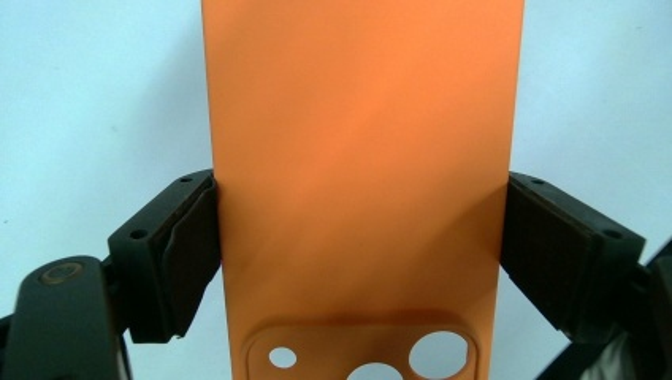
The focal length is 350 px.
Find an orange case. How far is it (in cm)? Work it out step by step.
Location: (362, 87)
Edges: (221, 190), (504, 190)
Apparent size = 504 − 221 = 283 px
Physical size ≈ 6.7 cm
Depth = focal length × physical size ÷ apparent size = 350 × 6.7 ÷ 283 = 8.3 cm
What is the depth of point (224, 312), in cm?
19.2
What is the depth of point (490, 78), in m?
0.076
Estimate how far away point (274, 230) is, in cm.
8.3
